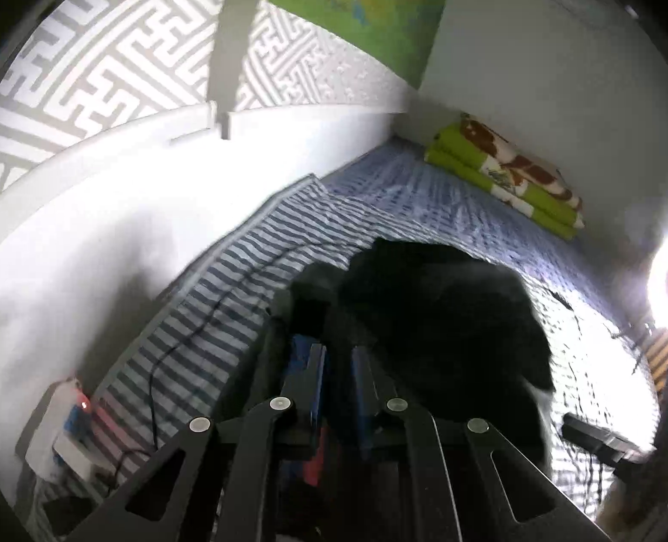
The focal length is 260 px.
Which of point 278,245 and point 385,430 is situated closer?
point 385,430

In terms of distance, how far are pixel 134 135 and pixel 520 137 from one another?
5.590 ft

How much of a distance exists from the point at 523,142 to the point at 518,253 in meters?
0.938

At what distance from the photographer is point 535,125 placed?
1.012 metres

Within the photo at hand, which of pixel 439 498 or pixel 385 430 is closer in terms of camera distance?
pixel 439 498

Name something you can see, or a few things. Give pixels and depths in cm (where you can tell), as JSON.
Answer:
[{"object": "striped sheet", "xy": [234, 291], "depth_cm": 37.2}, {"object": "bed", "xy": [486, 205], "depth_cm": 98.5}, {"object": "white wall", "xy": [101, 230]}, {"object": "thin black cable", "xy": [184, 342]}]

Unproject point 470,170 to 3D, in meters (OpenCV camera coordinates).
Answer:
(0.651, -0.488, 1.088)

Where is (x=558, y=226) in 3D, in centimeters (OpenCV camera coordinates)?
(115.3, -24.9, 98.7)

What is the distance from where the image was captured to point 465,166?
3.581 ft

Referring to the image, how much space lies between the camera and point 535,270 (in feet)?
2.179

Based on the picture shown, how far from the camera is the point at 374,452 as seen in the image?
6.2cm

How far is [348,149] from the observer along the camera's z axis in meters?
0.852

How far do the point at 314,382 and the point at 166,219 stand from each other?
30.1 cm

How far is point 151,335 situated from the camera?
0.292 m

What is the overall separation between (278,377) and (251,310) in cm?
17.4

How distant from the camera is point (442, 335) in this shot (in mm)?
206

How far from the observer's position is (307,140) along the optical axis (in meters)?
0.540

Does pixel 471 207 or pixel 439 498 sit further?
pixel 471 207
